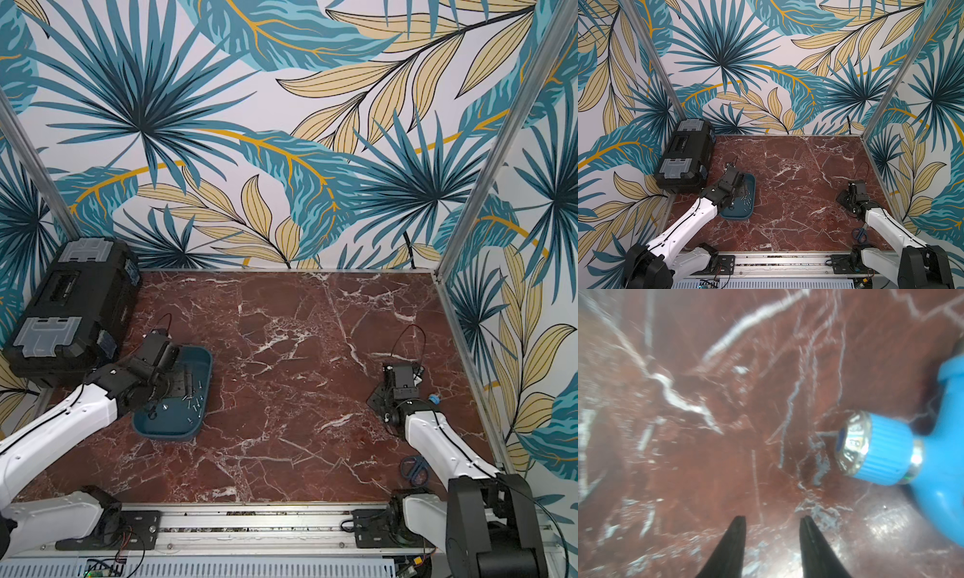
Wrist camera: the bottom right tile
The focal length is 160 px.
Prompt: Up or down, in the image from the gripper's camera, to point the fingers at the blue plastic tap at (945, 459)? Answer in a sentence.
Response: To be aimed dead at the blue plastic tap at (945, 459), I should move in my camera view up.

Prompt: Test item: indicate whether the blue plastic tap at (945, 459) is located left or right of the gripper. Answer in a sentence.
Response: Compared with the jaws, the blue plastic tap at (945, 459) is off to the right.

